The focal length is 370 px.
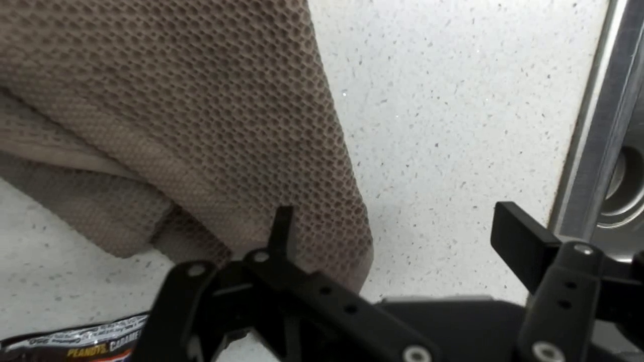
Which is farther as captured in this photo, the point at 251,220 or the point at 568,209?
the point at 568,209

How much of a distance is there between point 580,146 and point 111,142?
296 millimetres

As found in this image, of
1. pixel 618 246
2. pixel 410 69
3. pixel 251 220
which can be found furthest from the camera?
pixel 618 246

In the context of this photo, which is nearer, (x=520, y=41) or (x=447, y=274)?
(x=520, y=41)

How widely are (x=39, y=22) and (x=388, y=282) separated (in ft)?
0.79

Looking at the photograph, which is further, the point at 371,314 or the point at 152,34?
the point at 152,34

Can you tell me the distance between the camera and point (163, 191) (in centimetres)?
18.0

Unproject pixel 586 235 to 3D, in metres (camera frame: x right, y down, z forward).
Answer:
(0.206, 0.046, 0.289)

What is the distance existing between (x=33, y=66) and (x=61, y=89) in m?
0.01

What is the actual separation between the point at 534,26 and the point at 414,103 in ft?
0.29

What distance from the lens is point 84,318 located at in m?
0.22

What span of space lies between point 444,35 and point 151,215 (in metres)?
0.19

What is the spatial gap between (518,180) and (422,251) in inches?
3.34

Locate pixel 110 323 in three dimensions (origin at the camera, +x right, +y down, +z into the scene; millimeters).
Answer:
(-130, 89, 222)

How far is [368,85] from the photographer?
217 millimetres

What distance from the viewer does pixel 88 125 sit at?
0.544ft

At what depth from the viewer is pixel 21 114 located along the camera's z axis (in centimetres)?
16.4

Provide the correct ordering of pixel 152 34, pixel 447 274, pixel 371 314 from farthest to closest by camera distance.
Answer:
pixel 447 274, pixel 152 34, pixel 371 314

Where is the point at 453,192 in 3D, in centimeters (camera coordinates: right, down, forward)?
(8.7, 1.1, 25.1)

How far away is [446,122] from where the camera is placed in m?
0.23

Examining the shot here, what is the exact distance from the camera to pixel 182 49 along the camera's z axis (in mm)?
164

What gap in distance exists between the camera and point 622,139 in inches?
10.65

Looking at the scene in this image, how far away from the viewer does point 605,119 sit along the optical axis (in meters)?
0.26
